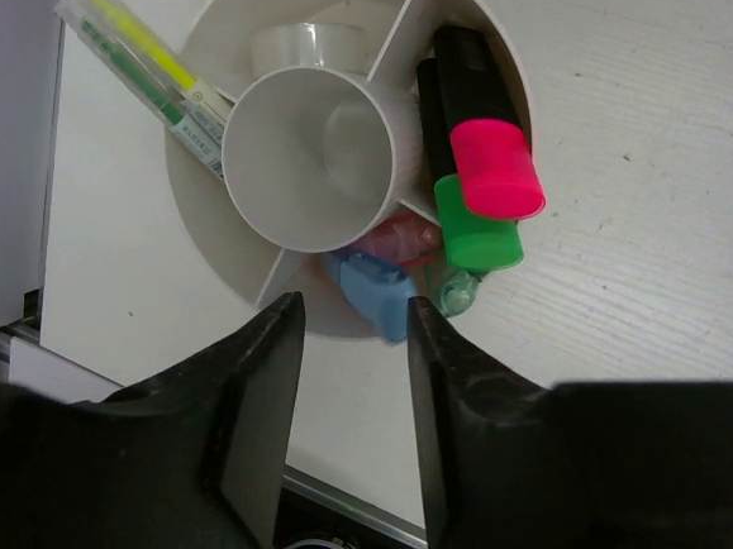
Any idea how wide the pink highlighter at (500, 185) is? In cm, please. Digits only.
2.5
Find the depth of the green cap at (480, 244). In cm, please. Digits only.
16.6
Please report the distance between the lens and the pink highlighter at (500, 185). In cm, please. Digits only.
15.6
